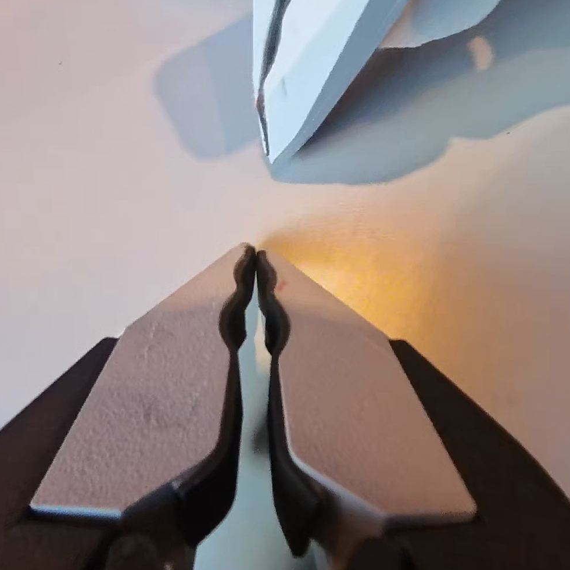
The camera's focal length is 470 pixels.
**Question:** I need the actual distance from the spot at pixel <11, 273> to the spot at pixel <253, 388>, not the on-screen one.
a: 16.7 centimetres
b: 9.5 centimetres
**Answer:** b

**Question:** What's the camera depth reading for the spot at pixel <289, 549>?
a: 37.2 centimetres
b: 22.1 centimetres
c: 13.2 centimetres
**Answer:** c

**Question:** Estimate the distance between the camera and the spot at pixel <171, 83>.
a: 17.6 centimetres
b: 32.9 centimetres
c: 61.6 centimetres
**Answer:** a

**Question:** Less than 10 centimetres from the camera: is that where the spot at pixel <395, 303> is?
a: Yes
b: No
**Answer:** b

